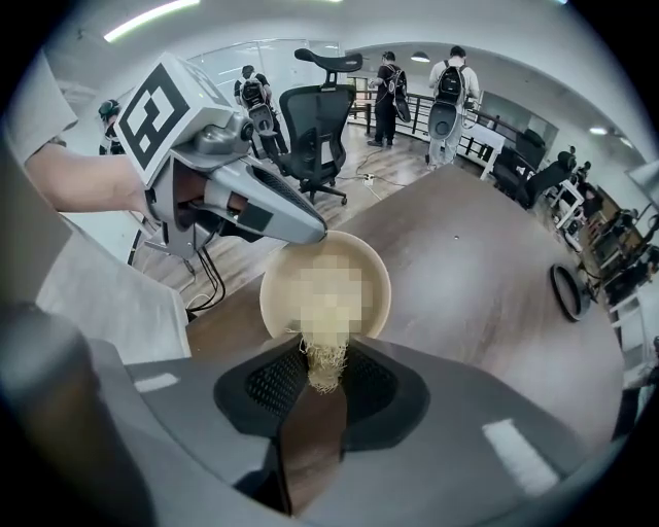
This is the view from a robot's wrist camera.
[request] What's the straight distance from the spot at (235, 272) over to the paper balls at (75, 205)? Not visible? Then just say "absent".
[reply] absent
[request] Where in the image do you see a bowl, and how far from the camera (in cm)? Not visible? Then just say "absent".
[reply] (271, 292), 14.0 centimeters
